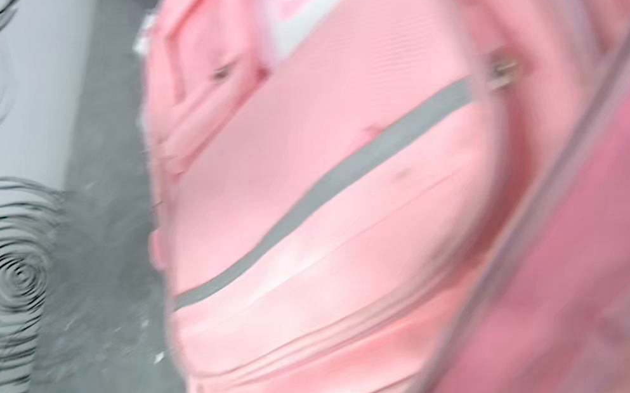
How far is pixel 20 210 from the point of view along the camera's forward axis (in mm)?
692

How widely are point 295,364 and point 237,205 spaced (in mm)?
88

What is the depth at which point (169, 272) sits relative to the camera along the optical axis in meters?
0.272

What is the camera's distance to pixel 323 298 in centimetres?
17.2

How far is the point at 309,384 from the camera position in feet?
0.577

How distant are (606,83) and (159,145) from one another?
0.312 m

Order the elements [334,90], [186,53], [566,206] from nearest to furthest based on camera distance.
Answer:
[566,206], [334,90], [186,53]

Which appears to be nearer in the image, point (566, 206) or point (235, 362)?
point (566, 206)

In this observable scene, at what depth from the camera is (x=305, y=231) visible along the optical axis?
0.607ft

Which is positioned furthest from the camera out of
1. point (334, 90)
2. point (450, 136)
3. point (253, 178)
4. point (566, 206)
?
point (253, 178)

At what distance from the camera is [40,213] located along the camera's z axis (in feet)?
2.341

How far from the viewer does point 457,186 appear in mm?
143

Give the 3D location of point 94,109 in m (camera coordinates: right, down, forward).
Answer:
(-0.346, -0.124, 0.658)

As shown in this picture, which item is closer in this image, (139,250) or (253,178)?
(253,178)

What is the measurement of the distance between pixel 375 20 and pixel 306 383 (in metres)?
0.151

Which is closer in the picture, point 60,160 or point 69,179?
point 69,179

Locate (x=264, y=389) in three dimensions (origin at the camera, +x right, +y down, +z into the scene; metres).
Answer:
(-0.024, 0.085, 0.192)

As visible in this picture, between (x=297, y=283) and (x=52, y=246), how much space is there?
70.6 cm

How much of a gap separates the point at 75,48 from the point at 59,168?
0.210 metres

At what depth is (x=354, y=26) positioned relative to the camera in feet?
0.666

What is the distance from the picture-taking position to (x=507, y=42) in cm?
15.5

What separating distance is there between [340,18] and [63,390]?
56.7 centimetres

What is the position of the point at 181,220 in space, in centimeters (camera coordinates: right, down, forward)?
(-8.8, 1.6, 27.3)
